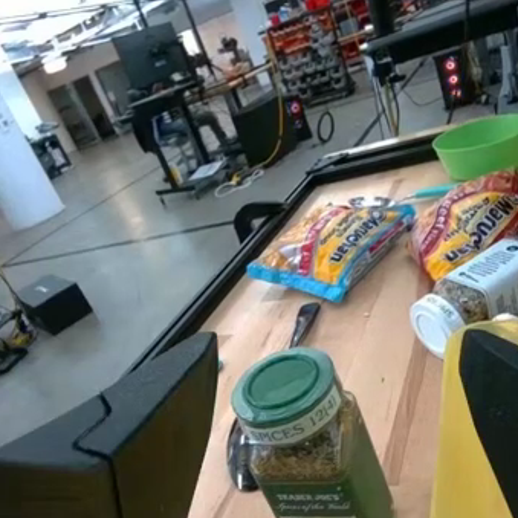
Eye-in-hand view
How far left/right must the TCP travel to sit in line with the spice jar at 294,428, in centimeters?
Left by 1.1 centimeters.
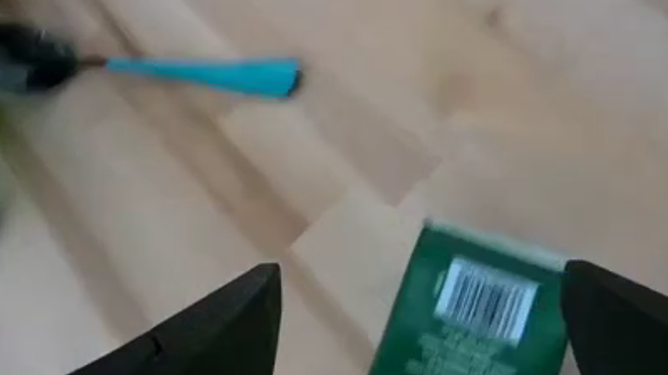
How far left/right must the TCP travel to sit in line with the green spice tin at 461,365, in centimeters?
Right by 1.8 centimeters.
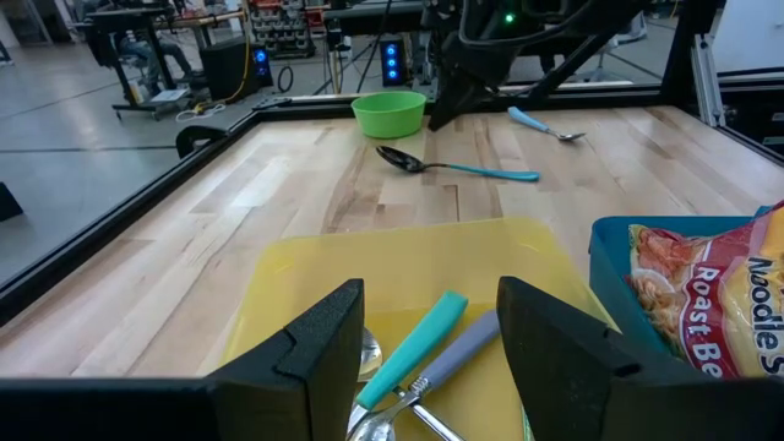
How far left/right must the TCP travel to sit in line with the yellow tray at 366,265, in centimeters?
Left by 3.0 centimeters.
